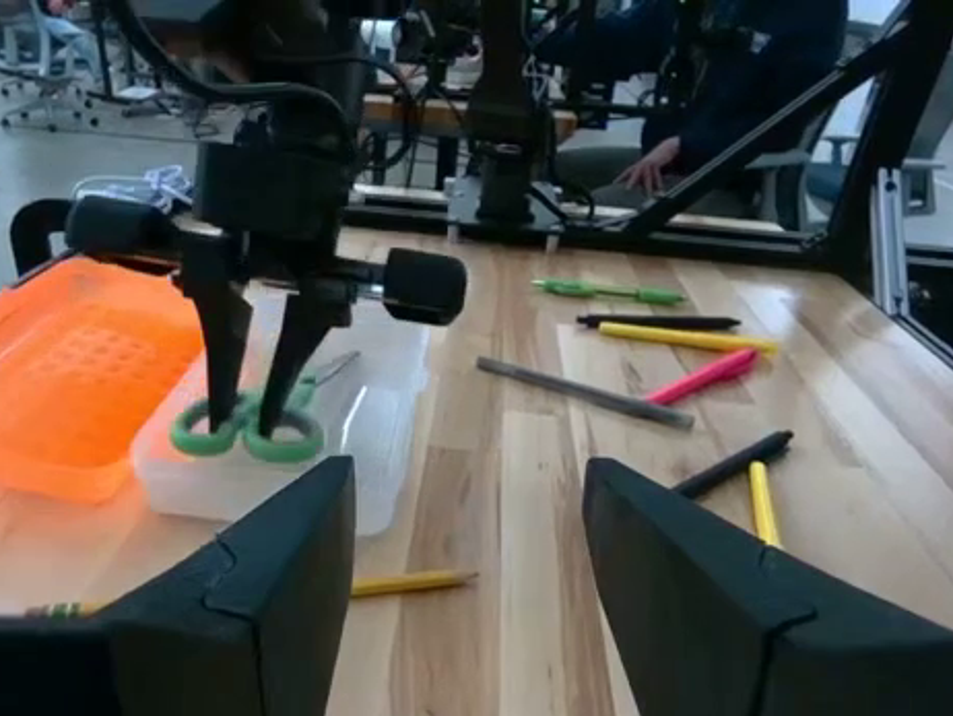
[request] how much left or right till im lined up with the orange lid @ (34, 393)
No need to be exact. Reply in plain English.
[reply] Best guess: 0.24 m left.
[request] What's the approach distance from the fingertips to the orange lid @ (34, 393)? No need to be exact. Reply in plain English.
[reply] 0.27 m ahead.
[request] How far left/right must the TCP travel to sit in line with the box @ (366, 419)? No need to be exact. Reply in plain English.
[reply] Roughly 0.04 m left.
[request] What is the remaining forward travel for the fingers to reach the box @ (366, 419)? No need to be exact. Reply in plain English.
[reply] 0.28 m from the fingertips.
